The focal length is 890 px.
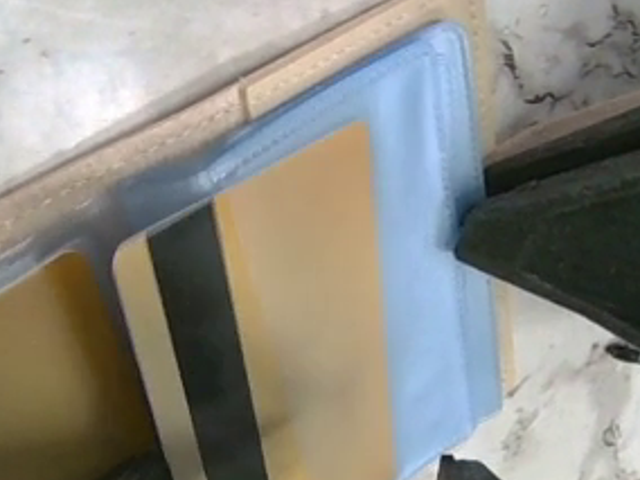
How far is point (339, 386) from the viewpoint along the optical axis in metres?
0.167

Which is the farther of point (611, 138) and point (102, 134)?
point (611, 138)

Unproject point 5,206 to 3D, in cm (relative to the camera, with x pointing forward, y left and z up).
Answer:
(12.4, 4.3, 0.4)

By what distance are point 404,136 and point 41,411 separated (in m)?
0.079

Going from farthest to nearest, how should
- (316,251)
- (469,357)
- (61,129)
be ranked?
(469,357), (316,251), (61,129)

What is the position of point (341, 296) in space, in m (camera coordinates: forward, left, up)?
(0.161, -0.004, -0.010)

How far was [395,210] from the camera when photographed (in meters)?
0.165

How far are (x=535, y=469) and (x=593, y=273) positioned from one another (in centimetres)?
11.3

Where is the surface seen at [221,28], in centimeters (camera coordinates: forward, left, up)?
(14.0, 1.5, 3.2)

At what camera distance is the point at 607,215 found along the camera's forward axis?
161 millimetres

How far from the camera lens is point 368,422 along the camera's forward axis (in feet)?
0.577

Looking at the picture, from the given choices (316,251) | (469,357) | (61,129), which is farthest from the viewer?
(469,357)

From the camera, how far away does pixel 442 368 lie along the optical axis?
0.622ft

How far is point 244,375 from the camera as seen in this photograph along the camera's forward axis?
0.484 ft

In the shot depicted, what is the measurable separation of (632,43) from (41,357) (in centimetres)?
16.1

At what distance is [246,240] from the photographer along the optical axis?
0.142m

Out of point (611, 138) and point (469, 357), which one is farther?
point (469, 357)

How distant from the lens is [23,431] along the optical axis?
0.424 ft

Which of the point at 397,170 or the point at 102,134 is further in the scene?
the point at 397,170

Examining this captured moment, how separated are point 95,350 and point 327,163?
0.049 metres

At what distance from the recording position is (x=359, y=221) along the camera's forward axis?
15.9 centimetres

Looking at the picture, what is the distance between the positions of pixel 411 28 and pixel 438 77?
10mm

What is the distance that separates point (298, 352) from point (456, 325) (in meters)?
0.047
